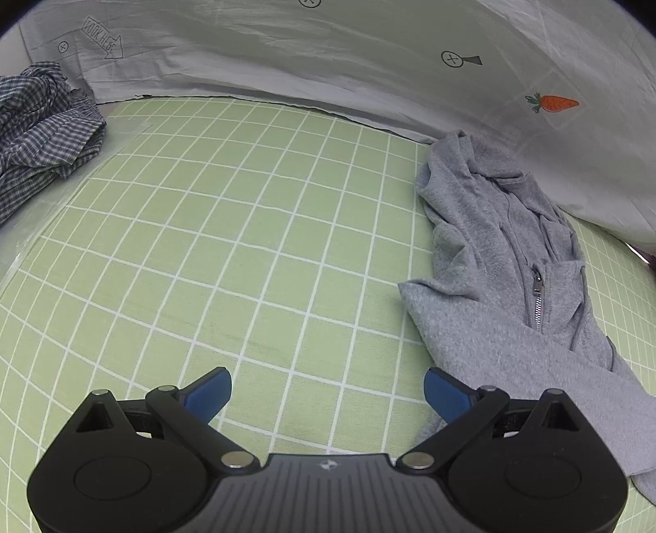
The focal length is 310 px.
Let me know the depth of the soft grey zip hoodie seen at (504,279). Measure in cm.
25.9
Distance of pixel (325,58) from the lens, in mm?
317
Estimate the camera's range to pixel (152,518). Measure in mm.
37
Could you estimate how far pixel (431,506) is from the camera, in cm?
4.5
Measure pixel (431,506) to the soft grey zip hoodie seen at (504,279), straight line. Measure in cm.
26.8
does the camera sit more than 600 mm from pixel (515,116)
No.
